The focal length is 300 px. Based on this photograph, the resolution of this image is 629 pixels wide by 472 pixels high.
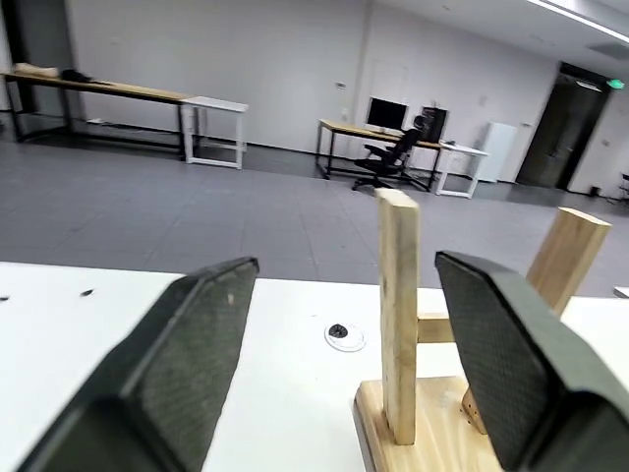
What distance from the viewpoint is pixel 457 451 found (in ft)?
0.83

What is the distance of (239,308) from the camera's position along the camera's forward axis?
0.09 m

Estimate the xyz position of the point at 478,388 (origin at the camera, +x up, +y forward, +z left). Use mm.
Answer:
(-34, 73, -37)

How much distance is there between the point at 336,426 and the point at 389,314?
0.15m

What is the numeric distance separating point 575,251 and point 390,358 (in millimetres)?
156

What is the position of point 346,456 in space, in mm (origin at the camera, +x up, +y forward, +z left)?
(-185, 268, -17)

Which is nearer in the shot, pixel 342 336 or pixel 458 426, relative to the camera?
pixel 458 426

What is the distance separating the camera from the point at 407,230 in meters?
0.18

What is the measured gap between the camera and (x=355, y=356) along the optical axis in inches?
14.77

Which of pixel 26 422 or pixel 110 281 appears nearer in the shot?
pixel 26 422

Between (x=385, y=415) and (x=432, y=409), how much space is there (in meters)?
0.05

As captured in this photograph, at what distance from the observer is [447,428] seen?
272 mm

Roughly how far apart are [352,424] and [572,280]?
0.23 metres

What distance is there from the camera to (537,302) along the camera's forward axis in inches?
2.48

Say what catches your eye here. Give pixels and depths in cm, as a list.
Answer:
- stool leg (399, 316): 20.4 cm

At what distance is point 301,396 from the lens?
31.5 cm

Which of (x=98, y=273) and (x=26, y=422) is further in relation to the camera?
(x=98, y=273)

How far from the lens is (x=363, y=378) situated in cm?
34.8
